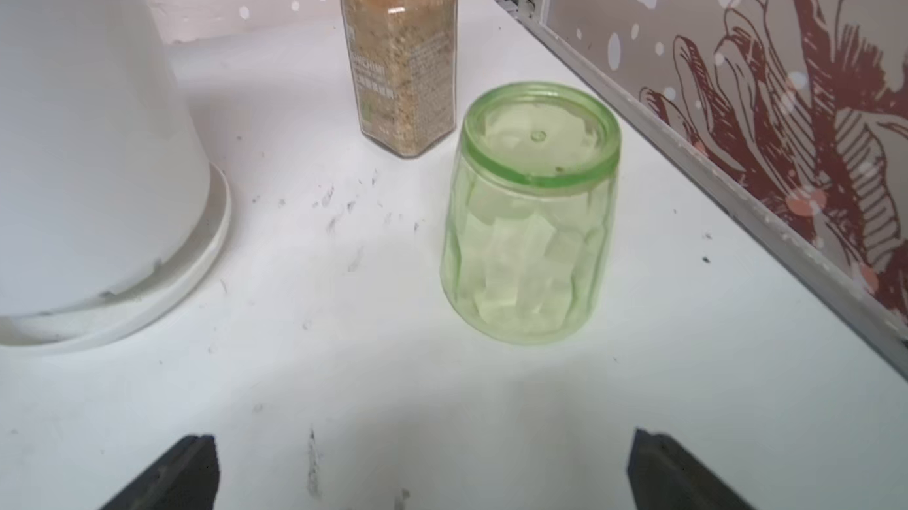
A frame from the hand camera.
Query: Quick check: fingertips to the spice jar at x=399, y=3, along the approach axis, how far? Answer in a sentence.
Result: Along the gripper's pointing direction, the spice jar at x=399, y=3 lies ahead of the fingertips by 6.6 in.
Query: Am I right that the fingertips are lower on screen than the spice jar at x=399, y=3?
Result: Yes.
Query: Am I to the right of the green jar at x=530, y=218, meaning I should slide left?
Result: no
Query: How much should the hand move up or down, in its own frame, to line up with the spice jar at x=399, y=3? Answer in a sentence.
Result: In the gripper frame, the vertical correction needed to align with the spice jar at x=399, y=3 is 2.9 in up.
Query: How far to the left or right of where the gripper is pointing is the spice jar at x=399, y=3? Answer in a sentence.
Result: The side-to-side move that centers the gripper on the spice jar at x=399, y=3 is 0.5 in to the left.
